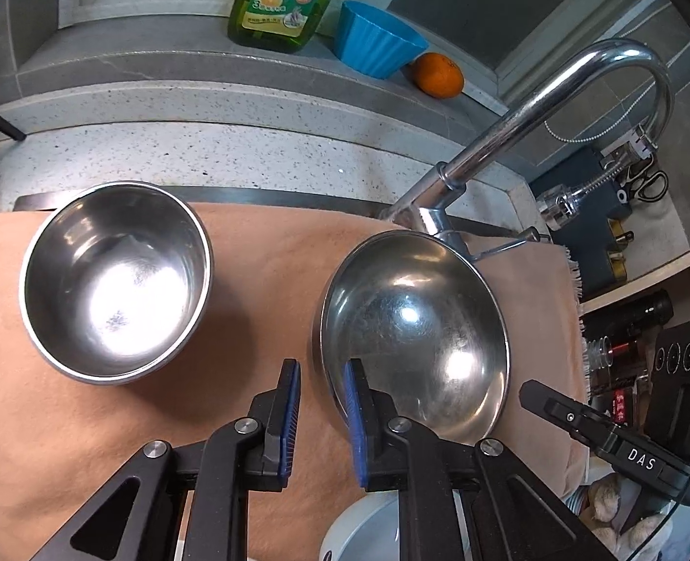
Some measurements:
Comparing the point at 134,312 with the point at 327,253, the object at greater depth is the point at 327,253.
From the lens, the point at 453,380 is about 7.0 inches away.
The distance from the point at 327,253 to the point at 375,64 is 9.1 inches.
Going straight from the point at 98,481 to the point at 453,380 covers 9.3 inches.
Of the point at 453,107 and the point at 98,481, the camera is farther from the point at 453,107.
Of the point at 435,249 and the point at 375,64, the one sitting further away is the point at 375,64.
